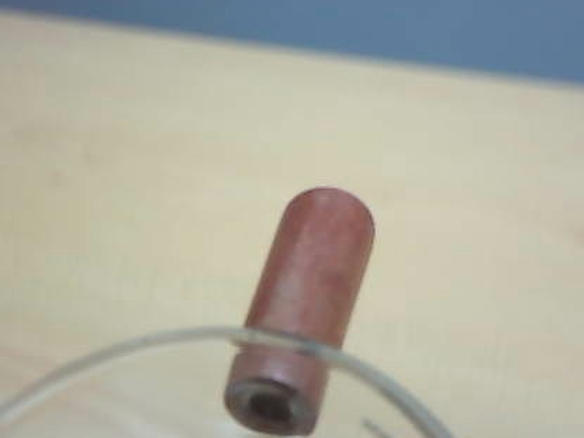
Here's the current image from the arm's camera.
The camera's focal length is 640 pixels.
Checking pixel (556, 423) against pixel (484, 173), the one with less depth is pixel (556, 423).
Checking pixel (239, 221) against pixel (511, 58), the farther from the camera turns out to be pixel (511, 58).
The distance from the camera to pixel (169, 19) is 0.521 m.
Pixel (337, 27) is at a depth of 0.482 m.
